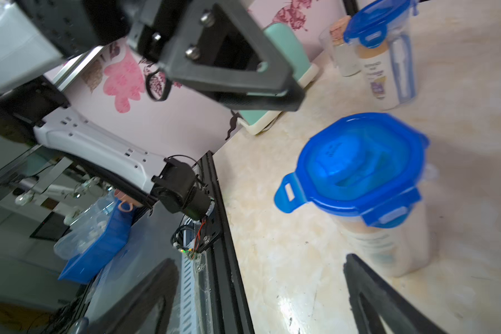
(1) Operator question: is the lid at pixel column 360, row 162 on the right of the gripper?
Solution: Yes.
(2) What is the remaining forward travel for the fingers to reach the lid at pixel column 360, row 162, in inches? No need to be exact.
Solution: 2
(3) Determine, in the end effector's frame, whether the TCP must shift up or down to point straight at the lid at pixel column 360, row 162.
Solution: up
